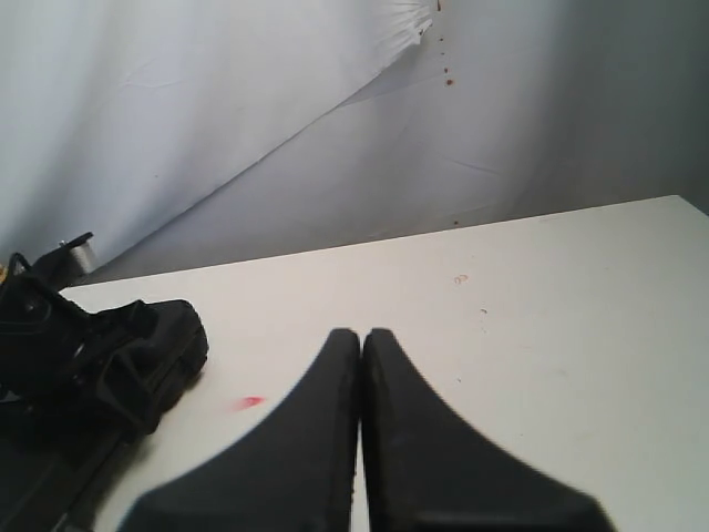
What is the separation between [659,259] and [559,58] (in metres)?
0.438

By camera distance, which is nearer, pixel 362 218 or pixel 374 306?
pixel 374 306

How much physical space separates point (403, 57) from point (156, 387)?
638 mm

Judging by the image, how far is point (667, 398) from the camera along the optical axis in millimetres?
382

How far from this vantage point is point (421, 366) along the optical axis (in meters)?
0.461

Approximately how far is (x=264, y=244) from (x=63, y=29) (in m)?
0.469

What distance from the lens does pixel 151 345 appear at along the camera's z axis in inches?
18.06

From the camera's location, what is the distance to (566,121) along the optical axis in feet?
2.947

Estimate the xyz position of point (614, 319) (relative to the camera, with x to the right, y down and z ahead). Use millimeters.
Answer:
(223, 65, 471)

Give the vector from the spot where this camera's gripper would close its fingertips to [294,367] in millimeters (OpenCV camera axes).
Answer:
(-55, 78, 375)

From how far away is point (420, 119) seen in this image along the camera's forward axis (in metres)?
0.909

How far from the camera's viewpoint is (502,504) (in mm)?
54

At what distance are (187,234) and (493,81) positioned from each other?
23.55 inches

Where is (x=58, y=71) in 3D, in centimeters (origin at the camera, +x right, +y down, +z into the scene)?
(-47.6, -27.8, 88.9)

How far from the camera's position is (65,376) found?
36.1cm

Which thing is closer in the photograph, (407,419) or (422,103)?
(407,419)

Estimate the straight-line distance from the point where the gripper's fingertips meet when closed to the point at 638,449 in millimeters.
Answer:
305

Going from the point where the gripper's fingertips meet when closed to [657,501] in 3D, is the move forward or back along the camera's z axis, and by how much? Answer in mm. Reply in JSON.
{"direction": "forward", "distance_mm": 194}

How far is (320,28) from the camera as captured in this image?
853mm

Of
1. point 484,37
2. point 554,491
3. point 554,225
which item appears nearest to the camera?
point 554,491

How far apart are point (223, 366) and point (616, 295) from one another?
370 mm

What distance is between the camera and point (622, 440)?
35.6cm

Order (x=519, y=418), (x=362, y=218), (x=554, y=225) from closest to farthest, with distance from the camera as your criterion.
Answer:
1. (x=519, y=418)
2. (x=554, y=225)
3. (x=362, y=218)

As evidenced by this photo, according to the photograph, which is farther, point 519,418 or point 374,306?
point 374,306

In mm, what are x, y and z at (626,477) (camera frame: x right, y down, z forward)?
(164, 141, 332)

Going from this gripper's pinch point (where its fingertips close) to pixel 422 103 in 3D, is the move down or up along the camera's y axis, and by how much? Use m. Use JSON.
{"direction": "up", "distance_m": 0.264}

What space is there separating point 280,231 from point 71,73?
424mm
